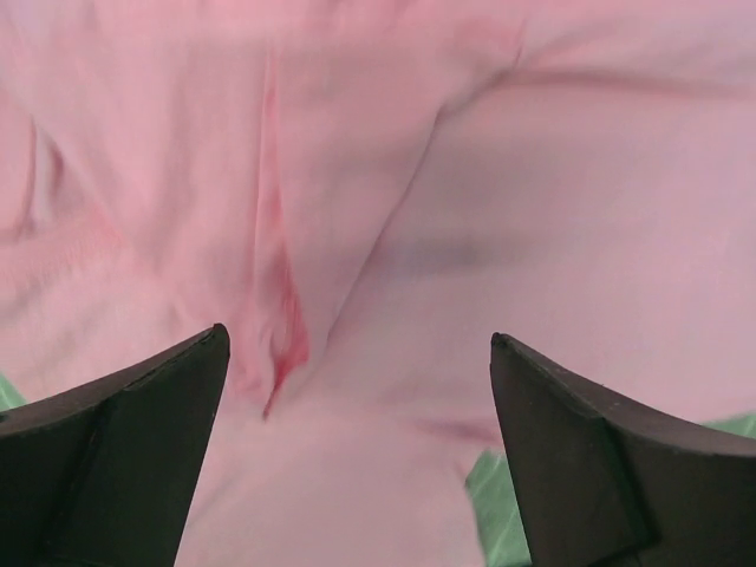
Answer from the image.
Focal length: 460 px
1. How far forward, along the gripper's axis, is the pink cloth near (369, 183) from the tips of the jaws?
9 centimeters
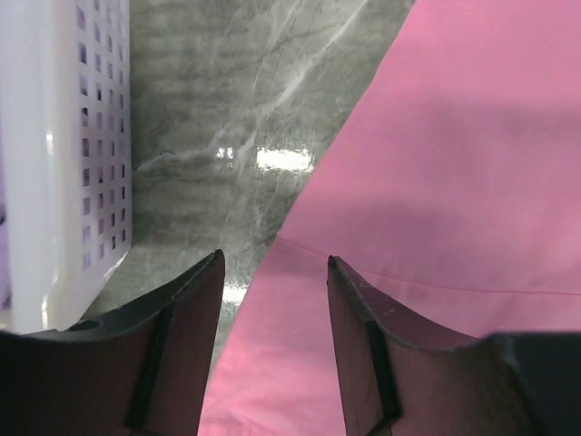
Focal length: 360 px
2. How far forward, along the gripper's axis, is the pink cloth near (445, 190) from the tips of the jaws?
4 centimeters
